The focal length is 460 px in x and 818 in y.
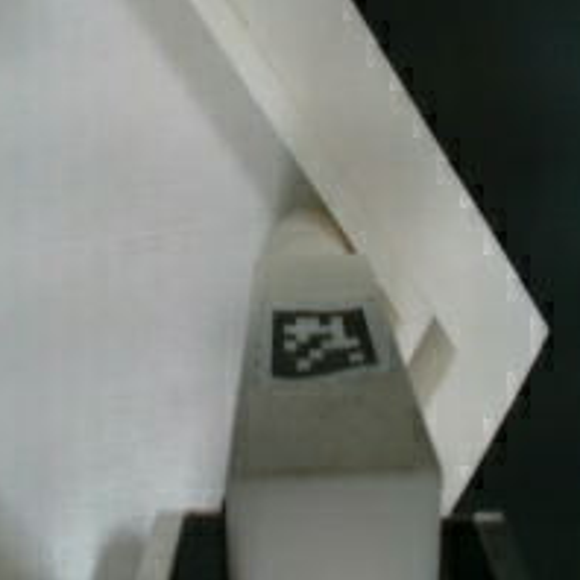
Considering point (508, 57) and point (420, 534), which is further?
point (508, 57)

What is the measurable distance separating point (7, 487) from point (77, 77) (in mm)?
86

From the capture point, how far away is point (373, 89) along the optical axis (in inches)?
4.71

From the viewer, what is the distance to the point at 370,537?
6.0cm

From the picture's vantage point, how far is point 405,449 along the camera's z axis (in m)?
0.061

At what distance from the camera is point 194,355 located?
0.158 m

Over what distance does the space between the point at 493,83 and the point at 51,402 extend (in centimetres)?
15.9

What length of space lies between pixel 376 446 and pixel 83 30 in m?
0.121

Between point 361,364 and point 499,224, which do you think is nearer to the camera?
point 361,364

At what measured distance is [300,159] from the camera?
0.122 metres

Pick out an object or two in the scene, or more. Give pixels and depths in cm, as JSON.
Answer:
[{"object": "leg", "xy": [335, 443], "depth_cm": 6.3}]

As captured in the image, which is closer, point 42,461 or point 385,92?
point 385,92

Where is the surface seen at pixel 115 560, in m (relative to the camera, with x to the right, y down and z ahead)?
(-0.063, 0.055, 0.170)

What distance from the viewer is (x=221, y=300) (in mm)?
155

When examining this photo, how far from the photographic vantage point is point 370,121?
4.76 inches

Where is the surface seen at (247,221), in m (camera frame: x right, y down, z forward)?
(-0.014, -0.013, 0.150)

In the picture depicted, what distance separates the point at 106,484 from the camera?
0.165m
